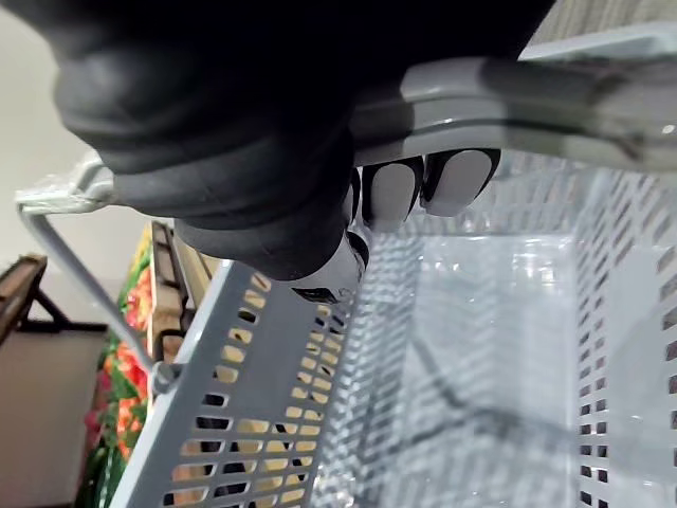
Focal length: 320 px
Query: What's the depth of the spot at (582, 256) in this frame? Report lengths in metres. Roughly is fine.
Result: ~0.27 meters
Query: Estimate how far from the lens the spot at (455, 291) is. Report lengths in metres. Roughly is fine.
Result: ~0.33 meters
Query: Compute the depth of the spot at (632, 306) in camera coordinates. Report lengths in metres. Roughly is fine.
Result: ~0.19 meters
Query: i need the depth for the spot at (660, 413)
Report lengths in metres. Roughly is fine.
Result: ~0.15 meters
Query: Distance, the spot at (632, 306) to the spot at (405, 483)? Report lengths in metres. Roughly is fine.
Result: ~0.21 meters
